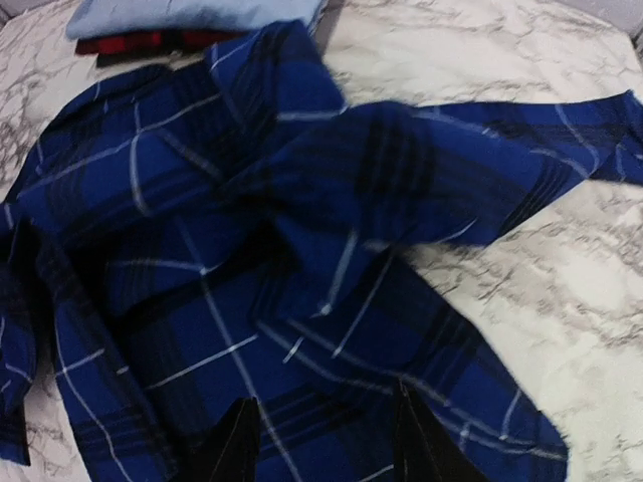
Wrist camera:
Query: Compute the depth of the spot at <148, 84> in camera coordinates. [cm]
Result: Roughly 28.0cm from the viewpoint.
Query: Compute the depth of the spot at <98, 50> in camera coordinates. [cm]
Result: Roughly 28.5cm from the viewpoint.
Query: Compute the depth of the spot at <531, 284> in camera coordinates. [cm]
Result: Roughly 22.1cm from the viewpoint.
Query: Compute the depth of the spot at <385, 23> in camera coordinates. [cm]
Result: Roughly 29.6cm from the viewpoint.
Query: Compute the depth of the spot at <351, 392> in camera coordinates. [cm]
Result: Roughly 20.8cm from the viewpoint.
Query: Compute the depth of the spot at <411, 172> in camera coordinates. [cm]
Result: Roughly 16.3cm from the viewpoint.
